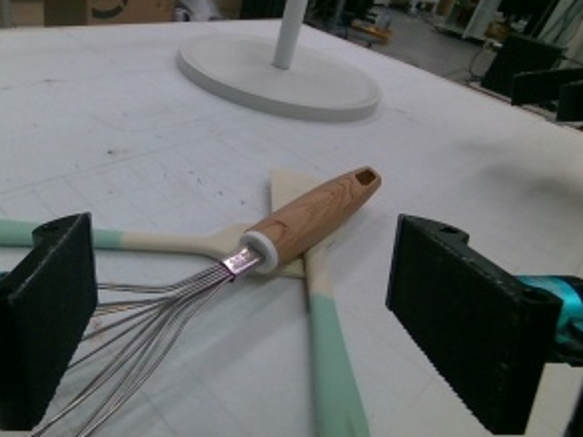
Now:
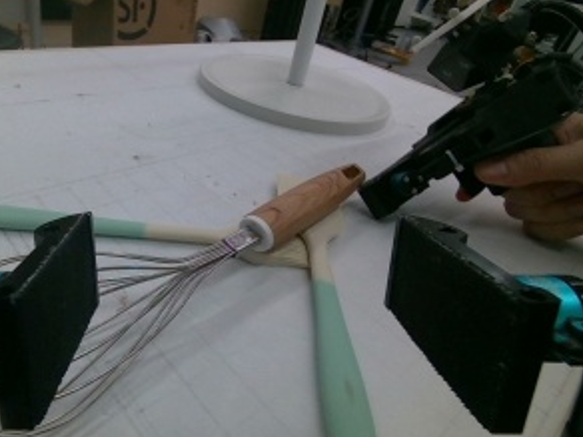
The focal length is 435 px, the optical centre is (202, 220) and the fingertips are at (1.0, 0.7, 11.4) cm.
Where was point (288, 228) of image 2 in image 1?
[295, 245]
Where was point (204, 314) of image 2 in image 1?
[197, 345]
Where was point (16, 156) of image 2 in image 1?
out of view
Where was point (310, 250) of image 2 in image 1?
[307, 258]
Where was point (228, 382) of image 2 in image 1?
[223, 428]
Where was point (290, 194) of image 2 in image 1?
[297, 205]
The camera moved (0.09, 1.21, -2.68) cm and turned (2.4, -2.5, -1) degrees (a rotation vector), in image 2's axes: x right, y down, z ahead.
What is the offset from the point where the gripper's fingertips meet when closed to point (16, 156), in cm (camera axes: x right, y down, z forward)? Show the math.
Match in image 1: out of view, so can't triangulate
Depth ≈ 28.0 cm
Right of the camera = (x - centre x) * depth / focal length = (16 - 202) * 28.0 / 435 = -12.0 cm
Down from the camera = (y - centre y) * depth / focal length = (156 - 220) * 28.0 / 435 = -4.1 cm
From the fingertips = (right, down, depth) - fingertips = (-12.0, -4.1, 28.0) - (1.0, 0.7, 11.4) = (-13.0, -4.8, 16.6) cm
Would closing now pinch that exact spot? no
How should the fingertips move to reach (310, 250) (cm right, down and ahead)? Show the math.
Match in image 1: (307, 258)
Lens distortion: small
Without the rotation = (307, 258) rotated by (-2.4, 2.5, 1) degrees = (327, 279)
Parallax in y = 279 - 250 = 29 px
Pixels from centre = 279 - 220 = 59 px
Depth = (focal length * move down - pixels from centre * move ahead) / parallax = (435 * 1.21 - 59 * (-2.68)) / 29 = (526.35 - (-158.12)) / 29 = 684.47 / 29 = 23.6 cm
Right of the camera = (x - centre x) * depth / focal length = (310 - 202) * 23.6 / 435 = 5.9 cm
Down from the camera = (y - centre y) * depth / focal length = (250 - 220) * 23.6 / 435 = 1.6 cm
From the fingertips = (right, down, depth) - fingertips = (5.9, 1.6, 23.6) - (1.0, 0.7, 11.4) = (4.9, 0.9, 12.2) cm
Would closing now pinch that exact spot? no
